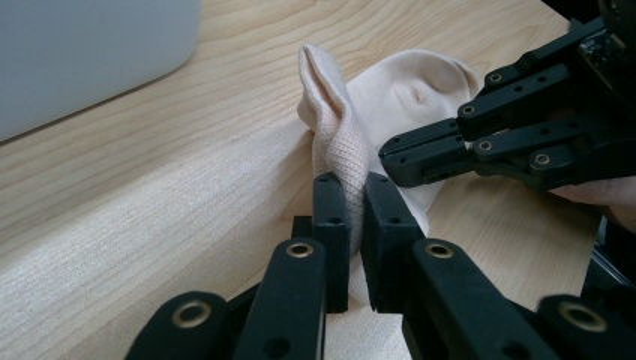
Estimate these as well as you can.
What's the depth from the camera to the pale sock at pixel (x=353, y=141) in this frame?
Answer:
106 mm
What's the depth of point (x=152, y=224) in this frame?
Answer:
130 mm
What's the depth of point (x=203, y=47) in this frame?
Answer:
188 mm
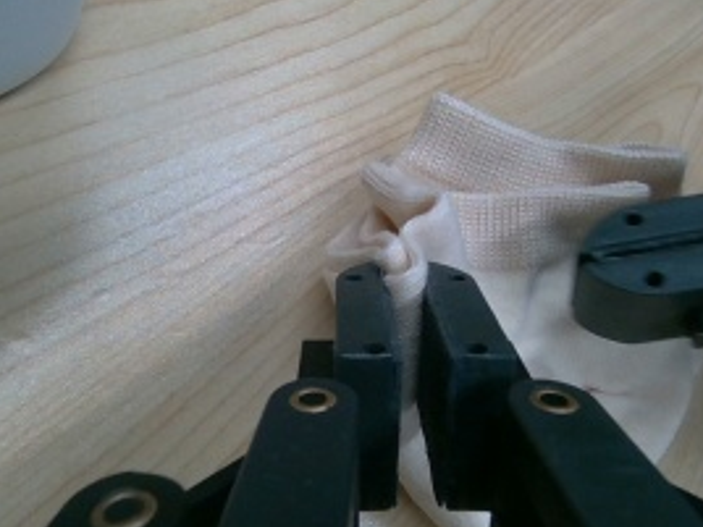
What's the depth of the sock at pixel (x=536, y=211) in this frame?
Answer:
119 mm
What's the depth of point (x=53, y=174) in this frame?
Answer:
114 mm
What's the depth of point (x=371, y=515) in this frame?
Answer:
109 mm
